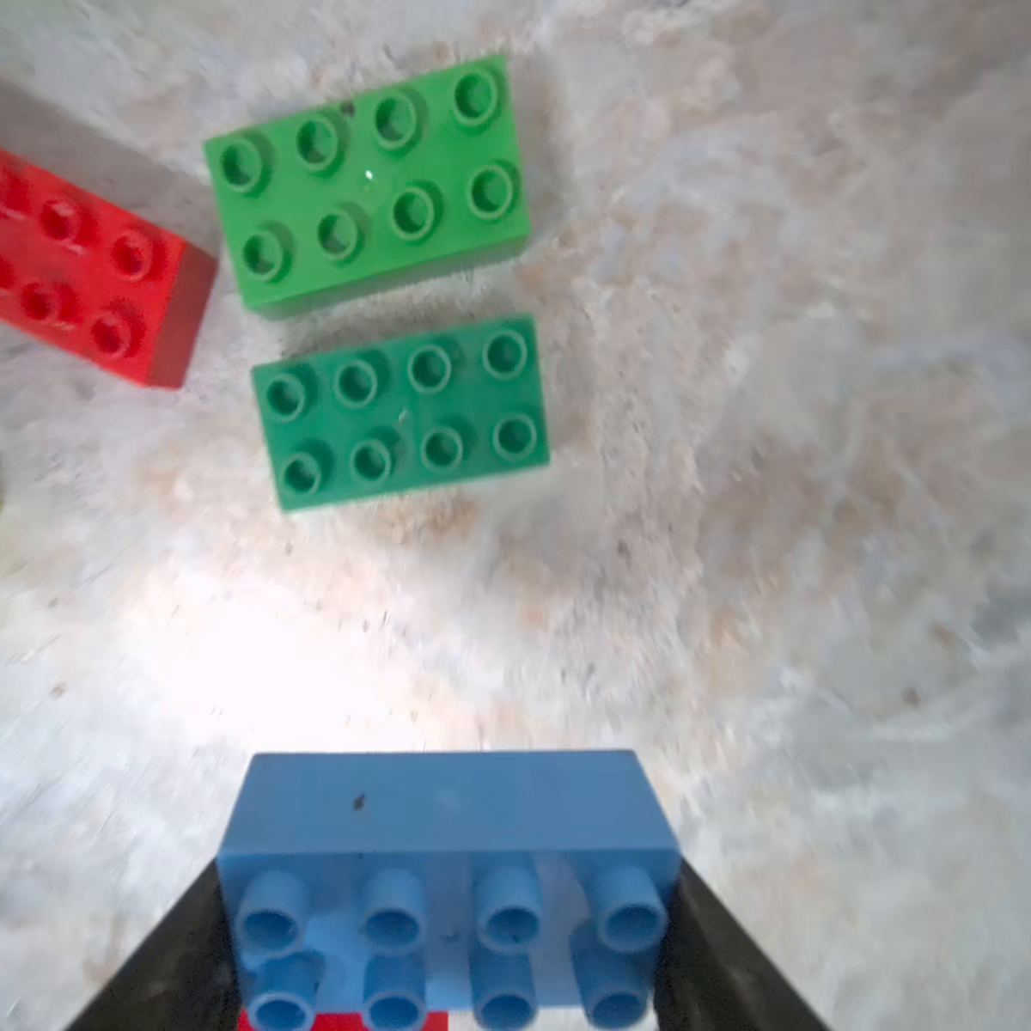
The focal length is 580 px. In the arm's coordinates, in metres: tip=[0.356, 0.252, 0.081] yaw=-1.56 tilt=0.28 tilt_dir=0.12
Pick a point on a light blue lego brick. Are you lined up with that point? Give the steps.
Light blue lego brick: pixel (442, 884)
Where the gripper would land: (441, 872)
Gap right in the picture: about 0.000 m
Gap up in the picture: about 0.011 m (as if seen from straight overhead; perspective puts the point's pixel below the landing spot)
Picture right, in the arm's axes = (cos(yaw), sin(yaw)) = (cos(-1.56), sin(-1.56)) = (0.011, -1.000)
Picture up, in the arm's axes = (-sin(yaw), cos(yaw)) = (1.000, 0.011)
Move = gap right * picture right + gap up * picture up = 0.000 * (0.011, -1.000) + 0.011 * (1.000, 0.011) = (0.011, 0.000) m
Target = tip + move = (0.356, 0.252) + (0.011, 0.000) = (0.367, 0.252) m
Length of the move = sqrt(0.011^2 + 0.000^2) = 0.011 m
Lined up (within 0.02 m)? 0.011 < 0.02, so yes
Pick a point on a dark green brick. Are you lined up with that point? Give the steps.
Dark green brick: pixel (402, 412)
Where the gripper would land: (441, 872)
Gap right in the picture: about -0.012 m
Gap up in the picture: about 0.070 m
Picture right, in the arm's axes = (cos(yaw), sin(yaw)) = (cos(-1.56), sin(-1.56)) = (0.011, -1.000)
Picture up, in the arm's axes = (-sin(yaw), cos(yaw)) = (1.000, 0.011)
Move = gap right * picture right + gap up * picture up = -0.012 * (0.011, -1.000) + 0.070 * (1.000, 0.011) = (0.070, 0.013) m
Target = tip + move = (0.356, 0.252) + (0.070, 0.013) = (0.426, 0.265) m
Length of the move = sqrt(0.070^2 + 0.013^2) = 0.071 m
Lined up (within 0.02 m)? 0.071 >= 0.02, so no
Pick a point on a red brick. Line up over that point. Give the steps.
Red brick: pixel (36, 249)
Where the gripper would land: (441, 872)
Gap right in the picture: about -0.101 m
Gap up in the picture: about 0.105 m
Picture right, in the arm's axes = (cos(yaw), sin(yaw)) = (cos(-1.56), sin(-1.56)) = (0.011, -1.000)
Picture up, in the arm's axes = (-sin(yaw), cos(yaw)) = (1.000, 0.011)
Move = gap right * picture right + gap up * picture up = -0.101 * (0.011, -1.000) + 0.105 * (1.000, 0.011) = (0.104, 0.102) m
Target = tip + move = (0.356, 0.252) + (0.104, 0.102) = (0.460, 0.354) m
Length of the move = sqrt(0.104^2 + 0.102^2) = 0.146 m
Lined up to begin with (within 0.02 m)? 0.146 >= 0.02, so no
